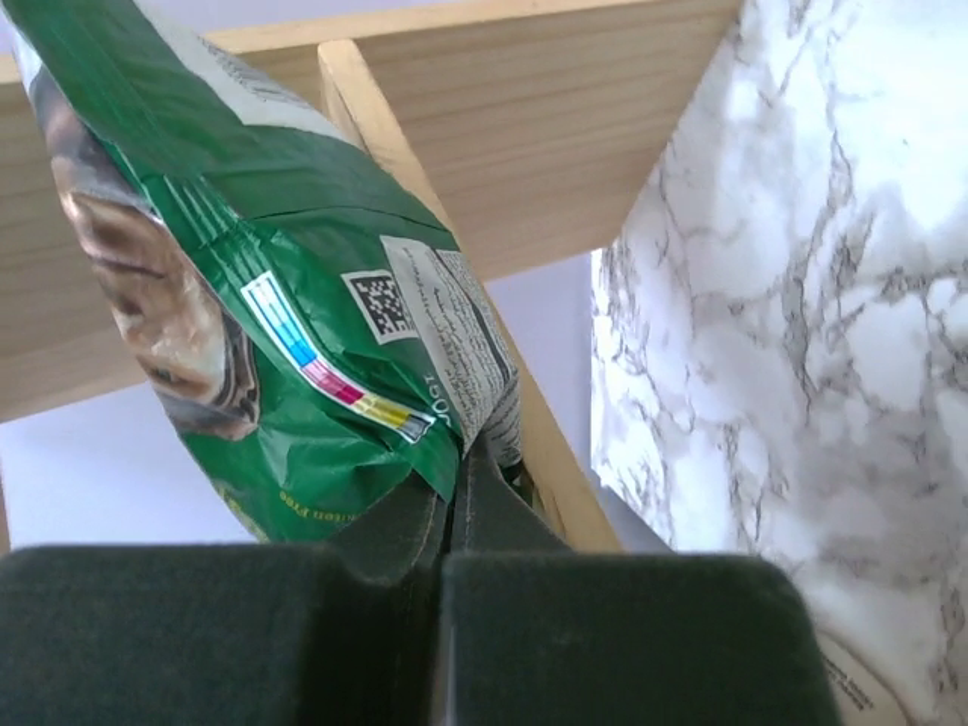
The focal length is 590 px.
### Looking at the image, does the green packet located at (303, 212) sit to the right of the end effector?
no

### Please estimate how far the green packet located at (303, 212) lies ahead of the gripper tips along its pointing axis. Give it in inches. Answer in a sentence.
Ignoring sideways offset, the green packet located at (303, 212) is ahead of the fingertips along the gripper's pointing direction by 0.6 in.

